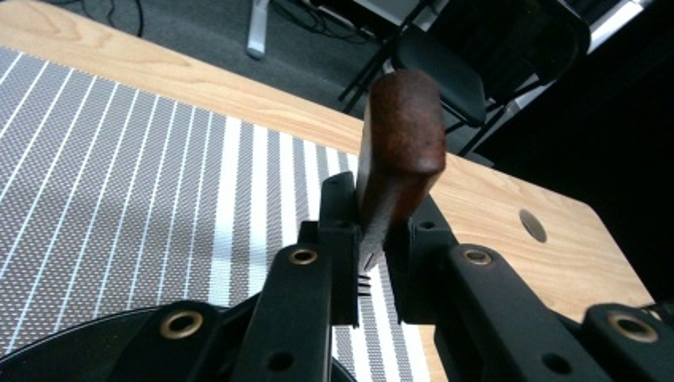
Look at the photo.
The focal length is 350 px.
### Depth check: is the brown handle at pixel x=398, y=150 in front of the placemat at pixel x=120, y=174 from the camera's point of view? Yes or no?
Yes.

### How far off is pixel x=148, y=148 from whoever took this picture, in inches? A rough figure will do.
About 9 inches.

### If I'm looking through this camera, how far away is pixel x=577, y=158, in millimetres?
About 1276 millimetres.

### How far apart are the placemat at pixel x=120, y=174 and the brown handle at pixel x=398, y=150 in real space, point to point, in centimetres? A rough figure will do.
About 20 centimetres.

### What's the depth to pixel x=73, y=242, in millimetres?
About 171 millimetres.

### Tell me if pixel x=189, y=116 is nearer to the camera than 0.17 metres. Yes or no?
No.

